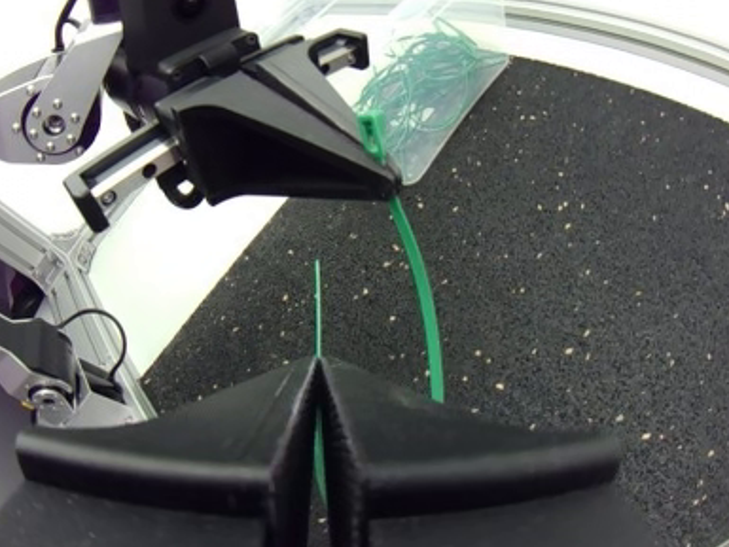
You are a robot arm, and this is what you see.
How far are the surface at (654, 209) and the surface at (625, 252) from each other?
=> 5.4 centimetres
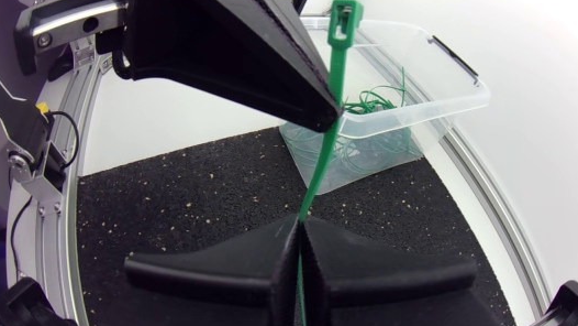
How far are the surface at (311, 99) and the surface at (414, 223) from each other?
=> 33.9 centimetres
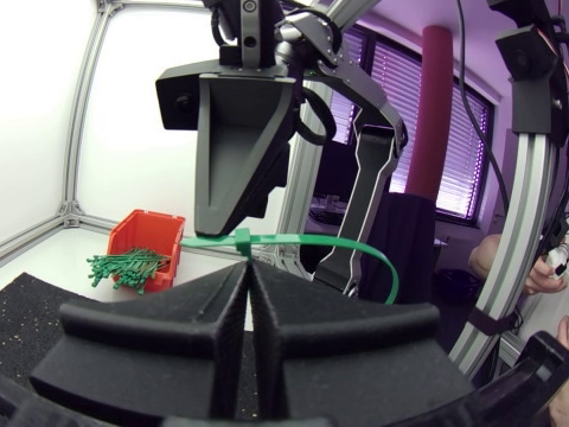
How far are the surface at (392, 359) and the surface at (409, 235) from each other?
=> 116.1 centimetres
